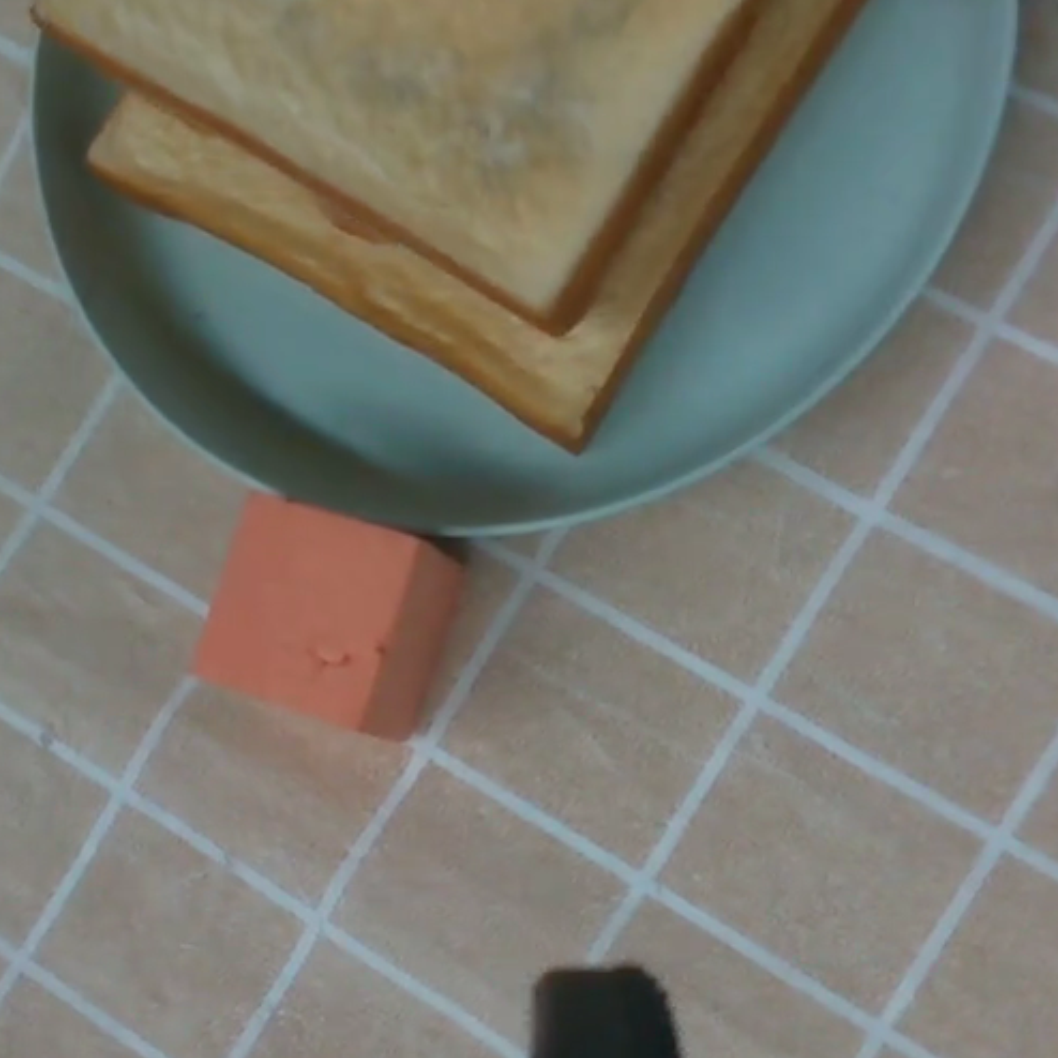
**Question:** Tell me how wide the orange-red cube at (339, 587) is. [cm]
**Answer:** About 4.3cm.

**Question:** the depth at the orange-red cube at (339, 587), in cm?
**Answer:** About 34.1cm.

